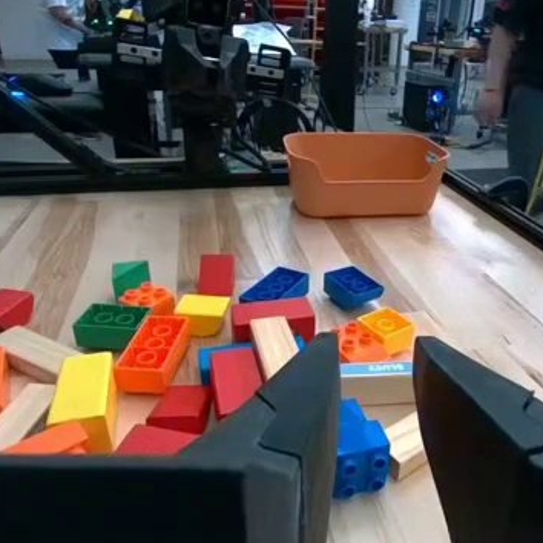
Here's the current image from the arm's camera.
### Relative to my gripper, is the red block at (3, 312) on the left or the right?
left

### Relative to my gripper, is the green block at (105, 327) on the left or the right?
left

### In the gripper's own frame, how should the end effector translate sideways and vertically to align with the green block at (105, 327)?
17.5 centimetres left; 10.7 centimetres down

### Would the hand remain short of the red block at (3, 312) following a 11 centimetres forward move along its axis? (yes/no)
yes

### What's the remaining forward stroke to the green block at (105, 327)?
roughly 22.3 centimetres

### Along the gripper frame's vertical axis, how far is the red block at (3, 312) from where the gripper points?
10.4 centimetres down

